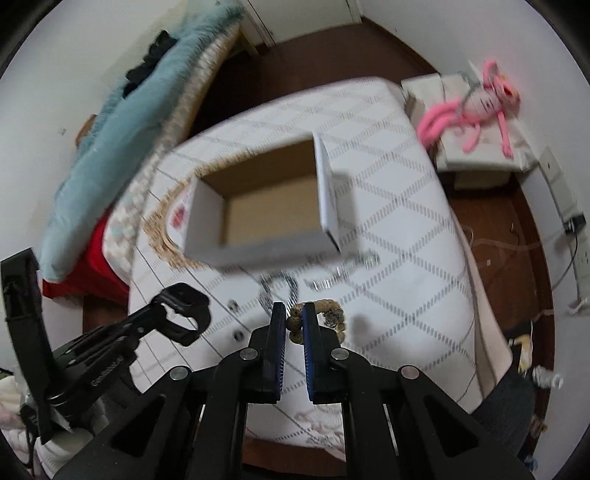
Checking the spot at (429, 254) against the spot at (210, 122), the one with less depth is the spot at (429, 254).
Checking the spot at (320, 282) against the spot at (384, 67), the one with less depth is the spot at (320, 282).
Checking the spot at (206, 338) against the spot at (384, 347), the one with less depth is the spot at (384, 347).
In camera coordinates, the spot at (193, 357) has a depth of 11 inches.
